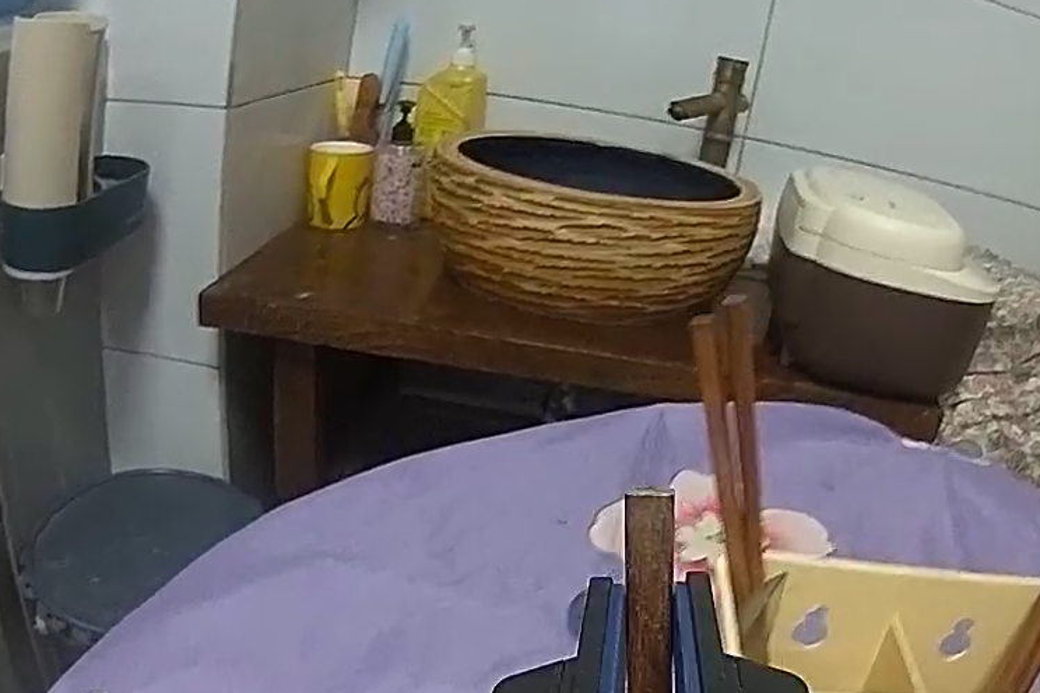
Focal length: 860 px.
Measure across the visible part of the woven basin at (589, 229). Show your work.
Physical size ~ 33.7 cm
Opposite edges: (432, 200), (742, 260)
Apparent size = sqrt((742 - 432)**2 + (260 - 200)**2) = 316 px
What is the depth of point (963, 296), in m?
0.80
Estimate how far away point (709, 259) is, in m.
0.89
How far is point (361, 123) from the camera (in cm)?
111.0
